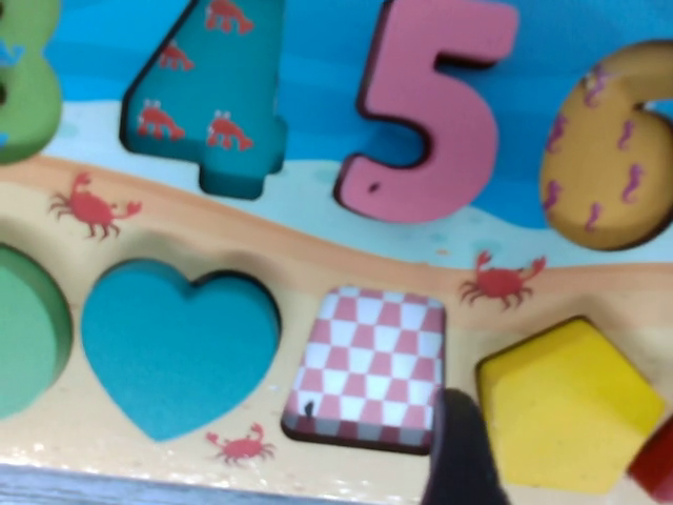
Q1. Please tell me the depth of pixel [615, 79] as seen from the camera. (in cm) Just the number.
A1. 11.2

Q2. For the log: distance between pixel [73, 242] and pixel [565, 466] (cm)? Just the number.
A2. 10.0

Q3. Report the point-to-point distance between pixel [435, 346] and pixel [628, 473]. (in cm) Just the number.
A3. 4.8

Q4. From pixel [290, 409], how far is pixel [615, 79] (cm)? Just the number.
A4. 8.5

